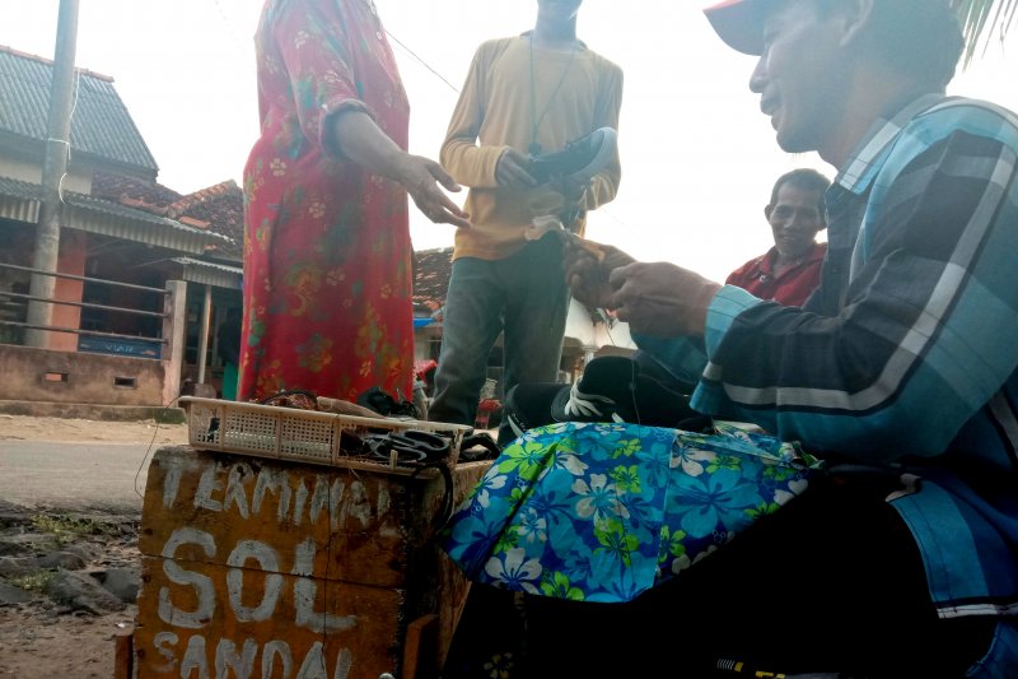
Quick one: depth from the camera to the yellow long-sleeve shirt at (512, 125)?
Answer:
Around 2.98 meters.
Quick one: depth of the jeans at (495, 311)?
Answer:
Around 2.92 meters.
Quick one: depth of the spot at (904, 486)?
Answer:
Around 1.59 meters.
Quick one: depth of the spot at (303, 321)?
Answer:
Around 2.36 meters.
